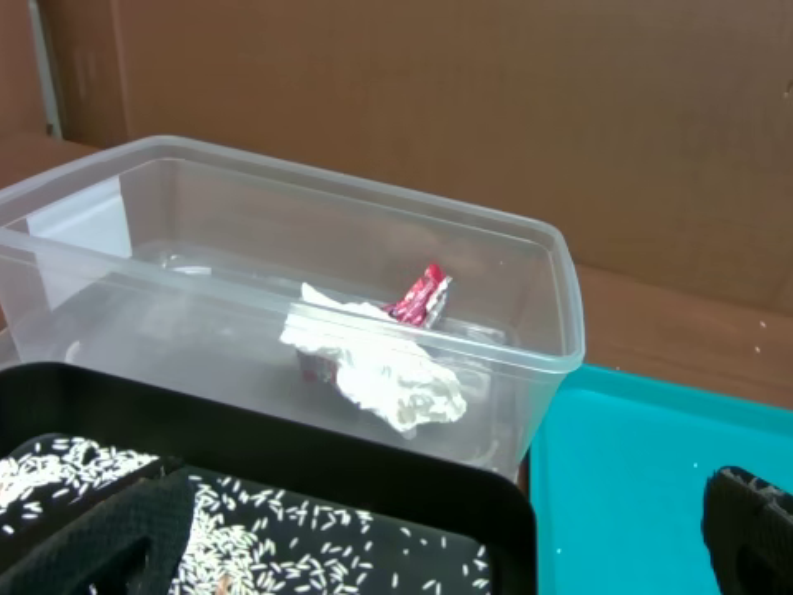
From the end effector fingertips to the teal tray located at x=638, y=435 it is 32.0 cm.
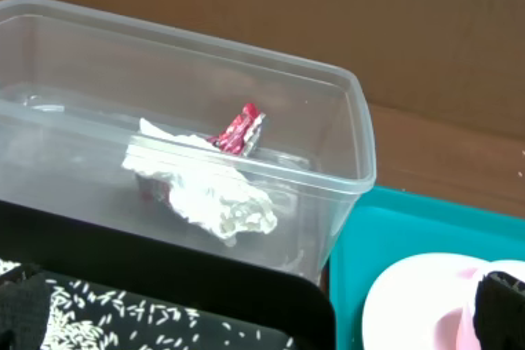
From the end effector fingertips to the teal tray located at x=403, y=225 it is 33.1 cm.
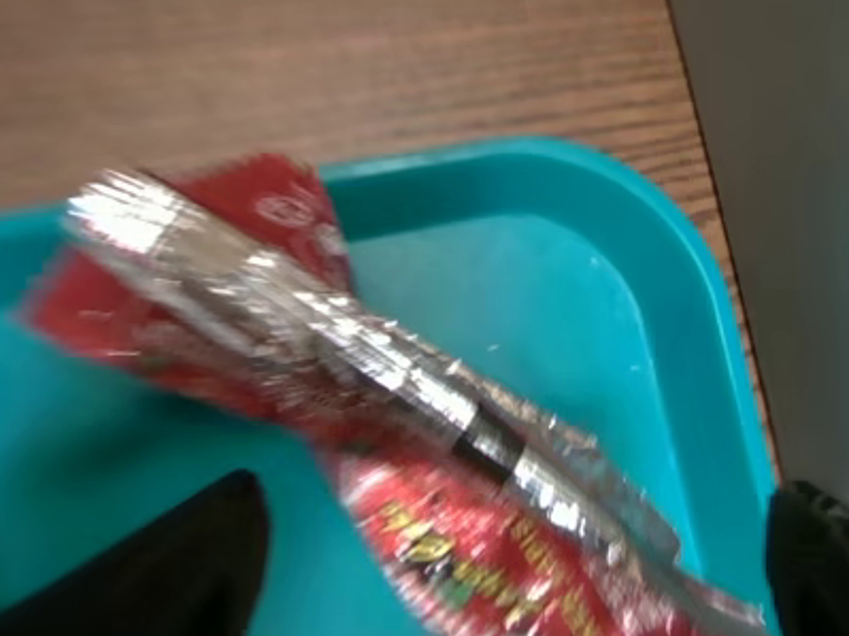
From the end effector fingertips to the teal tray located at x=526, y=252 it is 7.8 cm.
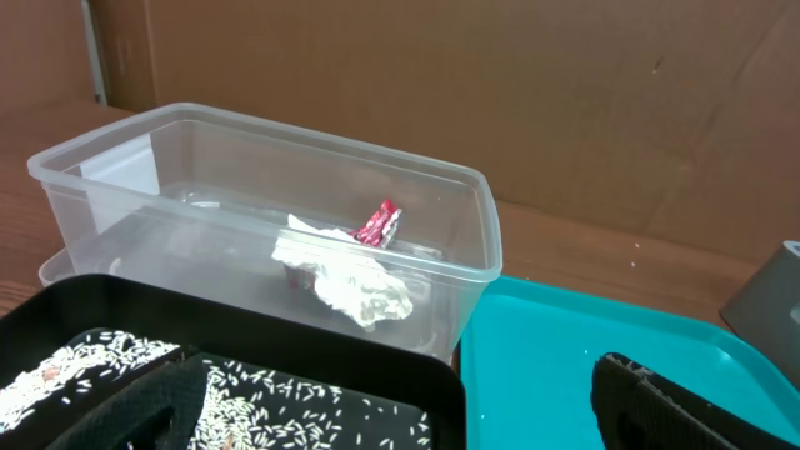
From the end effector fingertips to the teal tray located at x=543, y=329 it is 32.0 cm.
